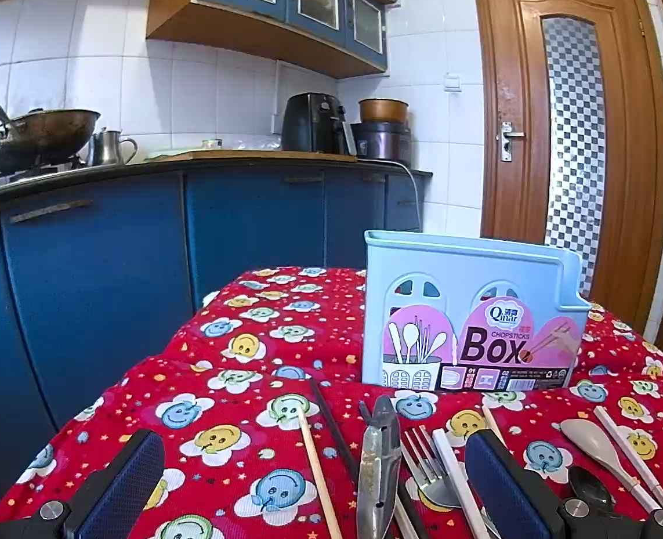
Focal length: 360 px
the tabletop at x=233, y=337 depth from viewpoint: 33 centimetres
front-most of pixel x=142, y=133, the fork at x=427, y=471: the fork at x=427, y=471
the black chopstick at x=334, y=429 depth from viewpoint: 20 centimetres
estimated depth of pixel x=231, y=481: 16 centimetres
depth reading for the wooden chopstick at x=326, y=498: 15 centimetres
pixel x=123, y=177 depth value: 58 centimetres
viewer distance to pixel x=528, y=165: 134 centimetres
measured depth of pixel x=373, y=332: 26 centimetres
